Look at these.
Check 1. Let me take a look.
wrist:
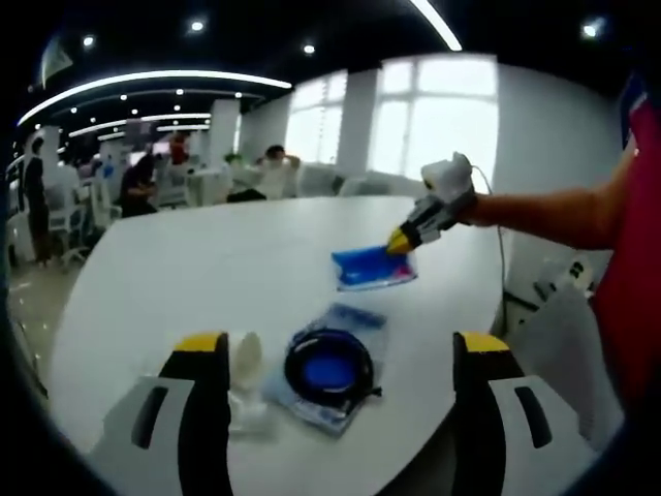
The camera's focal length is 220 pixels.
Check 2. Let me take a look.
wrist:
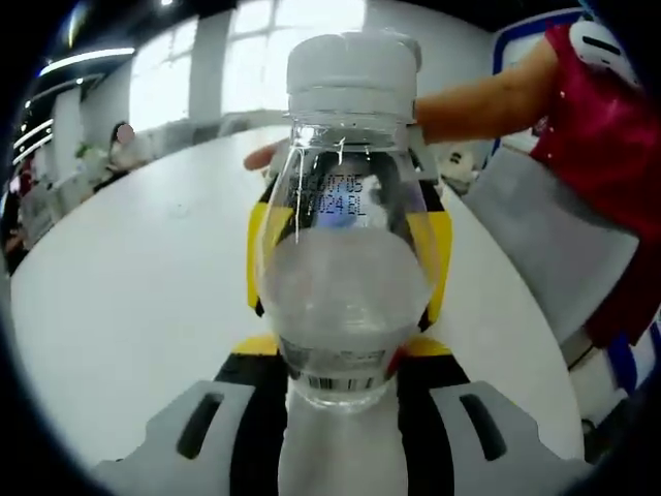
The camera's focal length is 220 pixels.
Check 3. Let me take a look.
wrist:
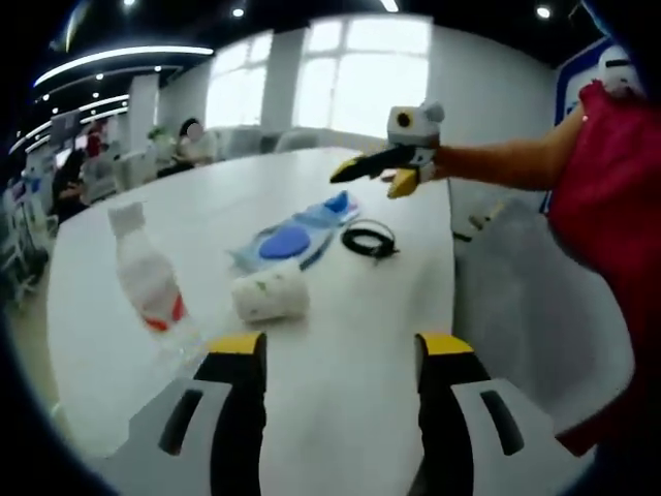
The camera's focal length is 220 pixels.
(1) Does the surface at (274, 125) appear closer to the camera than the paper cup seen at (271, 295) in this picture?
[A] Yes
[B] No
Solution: [B] No
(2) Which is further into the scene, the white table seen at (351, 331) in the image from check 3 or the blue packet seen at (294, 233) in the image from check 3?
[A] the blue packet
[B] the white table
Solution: [A] the blue packet
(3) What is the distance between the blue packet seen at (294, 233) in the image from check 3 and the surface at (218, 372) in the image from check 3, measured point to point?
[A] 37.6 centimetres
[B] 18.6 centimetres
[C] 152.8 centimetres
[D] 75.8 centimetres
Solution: [A] 37.6 centimetres
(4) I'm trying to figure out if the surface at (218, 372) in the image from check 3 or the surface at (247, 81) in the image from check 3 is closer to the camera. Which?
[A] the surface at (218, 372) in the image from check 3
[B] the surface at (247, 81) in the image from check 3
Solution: [A] the surface at (218, 372) in the image from check 3
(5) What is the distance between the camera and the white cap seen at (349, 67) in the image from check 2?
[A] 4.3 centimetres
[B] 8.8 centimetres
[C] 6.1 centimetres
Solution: [A] 4.3 centimetres
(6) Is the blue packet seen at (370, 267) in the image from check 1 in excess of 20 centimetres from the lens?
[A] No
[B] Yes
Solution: [B] Yes
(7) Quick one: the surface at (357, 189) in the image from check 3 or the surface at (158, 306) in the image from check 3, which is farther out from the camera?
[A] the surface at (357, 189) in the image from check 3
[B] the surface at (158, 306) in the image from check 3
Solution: [A] the surface at (357, 189) in the image from check 3
